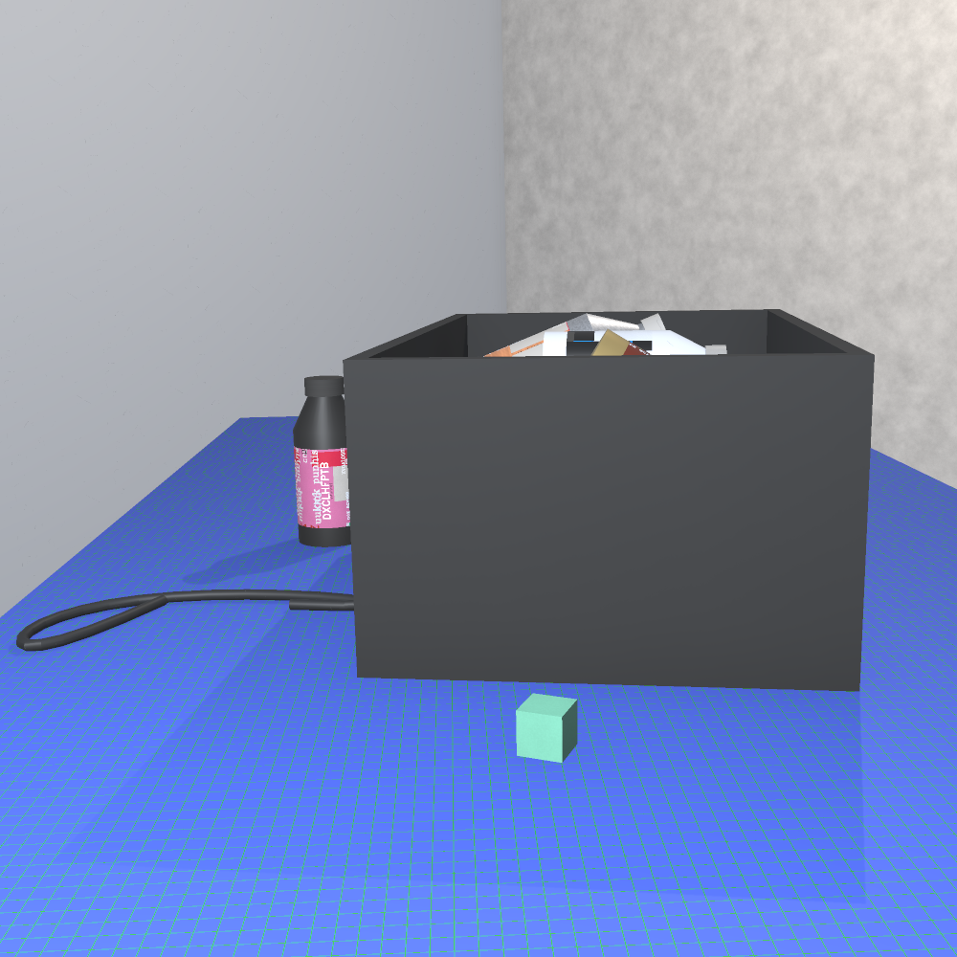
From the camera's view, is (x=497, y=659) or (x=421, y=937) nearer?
(x=421, y=937)

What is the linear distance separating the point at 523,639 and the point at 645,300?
311.8 cm

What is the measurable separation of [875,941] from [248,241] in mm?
3216

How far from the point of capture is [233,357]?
11.154 feet

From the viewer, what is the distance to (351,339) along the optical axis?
12.036 feet

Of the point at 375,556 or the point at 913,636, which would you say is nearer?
the point at 375,556

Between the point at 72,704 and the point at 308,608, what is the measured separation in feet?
0.582

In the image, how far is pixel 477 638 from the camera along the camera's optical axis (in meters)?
0.609

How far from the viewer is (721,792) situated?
484mm

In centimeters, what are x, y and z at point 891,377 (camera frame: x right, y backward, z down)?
(107.9, -303.9, -26.4)

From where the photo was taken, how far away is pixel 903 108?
290.7 centimetres

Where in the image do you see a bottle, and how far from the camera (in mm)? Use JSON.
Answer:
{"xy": [322, 464], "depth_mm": 882}

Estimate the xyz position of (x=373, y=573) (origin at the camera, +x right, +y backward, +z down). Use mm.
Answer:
(-55, -610, 50)

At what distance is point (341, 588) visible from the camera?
2.582 ft

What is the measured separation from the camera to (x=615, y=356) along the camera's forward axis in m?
0.575

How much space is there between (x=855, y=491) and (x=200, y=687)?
350 mm

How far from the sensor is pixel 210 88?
3238mm

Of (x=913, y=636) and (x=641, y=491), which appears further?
(x=913, y=636)
